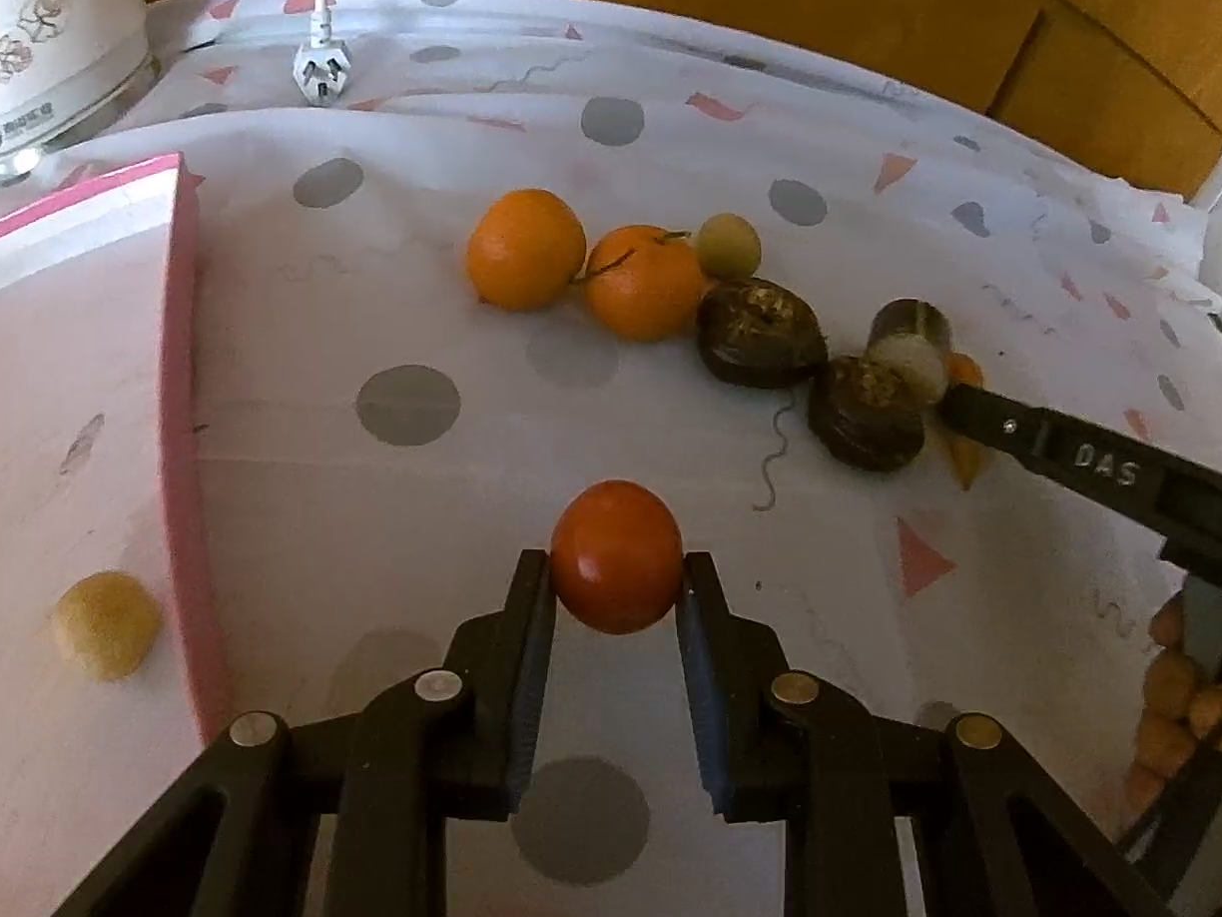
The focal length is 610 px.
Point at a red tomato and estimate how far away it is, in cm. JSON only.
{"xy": [617, 555], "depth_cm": 10.7}
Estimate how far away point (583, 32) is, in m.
0.351
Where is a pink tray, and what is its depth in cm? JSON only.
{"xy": [179, 410], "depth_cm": 13.1}
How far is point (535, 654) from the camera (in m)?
0.094
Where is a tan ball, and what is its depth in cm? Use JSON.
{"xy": [106, 625], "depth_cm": 9.3}
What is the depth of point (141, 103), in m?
0.254
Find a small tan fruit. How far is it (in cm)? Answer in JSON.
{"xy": [727, 242], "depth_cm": 22.5}
